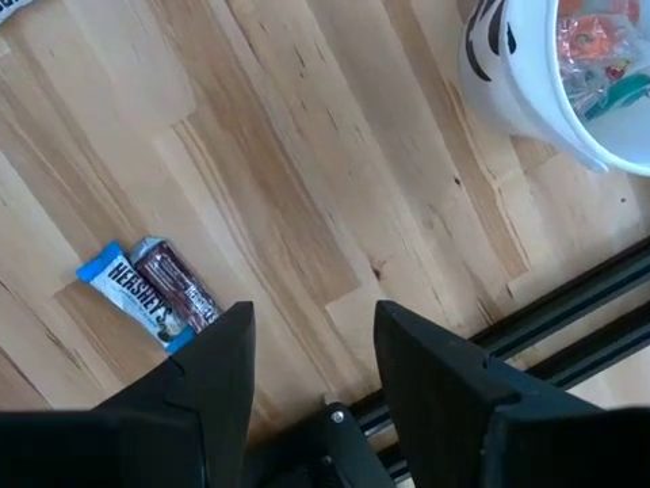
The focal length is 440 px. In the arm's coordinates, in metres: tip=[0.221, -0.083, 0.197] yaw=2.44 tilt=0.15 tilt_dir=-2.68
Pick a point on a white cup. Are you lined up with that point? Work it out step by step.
White cup: at (576, 82)
Where the gripper would land: (276, 206)
Gap right in the picture ≈ 0.169 m
Gap up in the picture ≈ 0.079 m
Picture right, in the arm's axes = (cos(yaw), sin(yaw)) = (cos(2.44), sin(2.44)) = (-0.764, 0.645)
Picture up, in the arm's axes = (-sin(yaw), cos(yaw)) = (-0.645, -0.764)
Move = gap right · picture right + gap up · picture up = 0.169 · (-0.764, 0.645) + 0.079 · (-0.645, -0.764) = (-0.180, 0.049) m
New position = tip + move = (0.221, -0.083) + (-0.180, 0.049) = (0.041, -0.034) m
Length of the move = √((-0.180)² + 0.049²) = 0.187 m
Lined up (within 0.02 m)? 0.187 ≥ 0.02, so no
